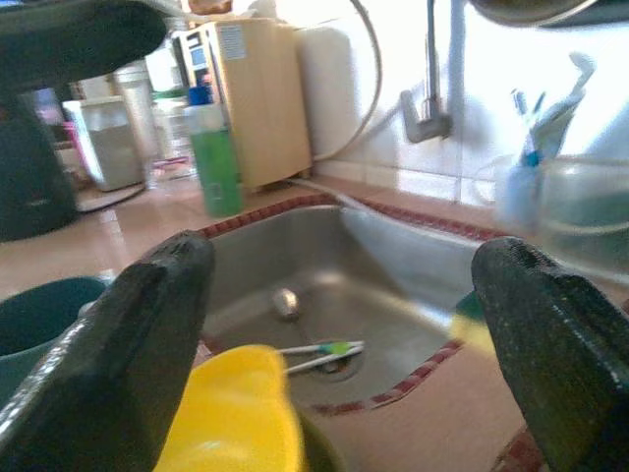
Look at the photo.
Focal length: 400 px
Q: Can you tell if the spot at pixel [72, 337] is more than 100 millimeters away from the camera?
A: No.
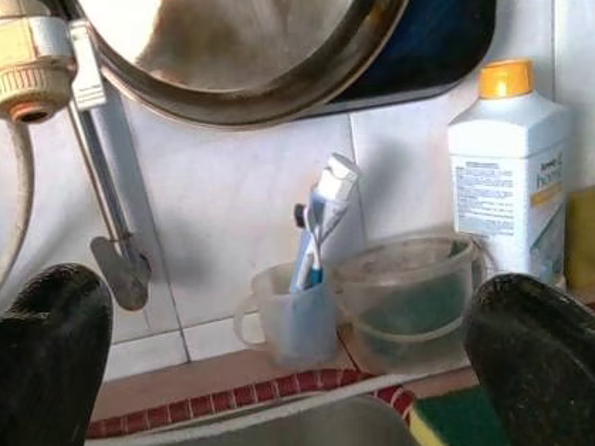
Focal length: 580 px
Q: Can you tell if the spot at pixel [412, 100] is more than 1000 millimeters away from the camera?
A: No.
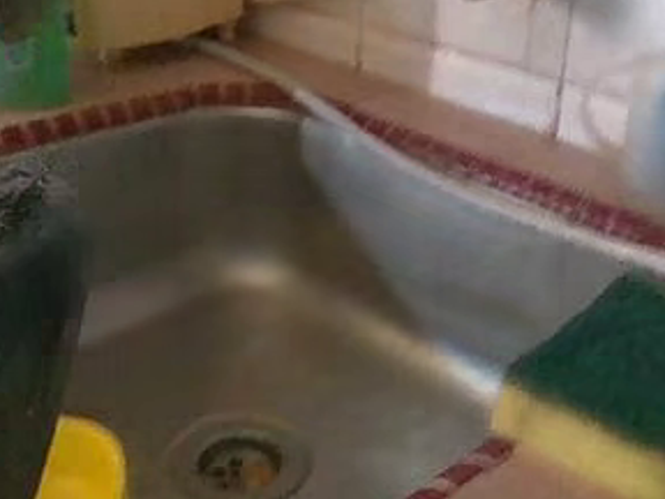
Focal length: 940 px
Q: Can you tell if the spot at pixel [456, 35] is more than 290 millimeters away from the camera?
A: Yes.
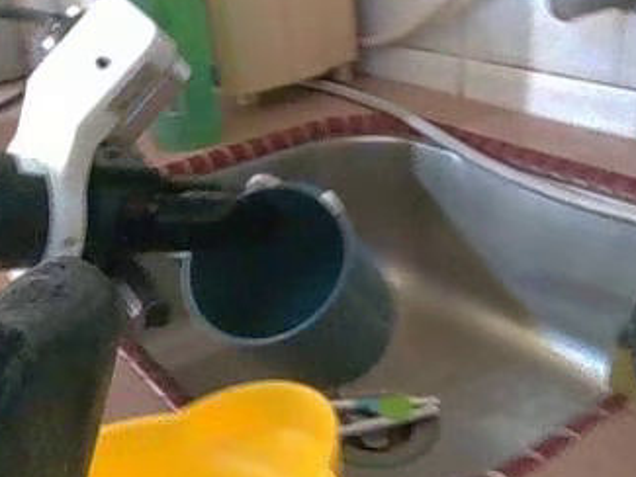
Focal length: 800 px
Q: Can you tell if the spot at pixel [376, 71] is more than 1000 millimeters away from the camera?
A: No.
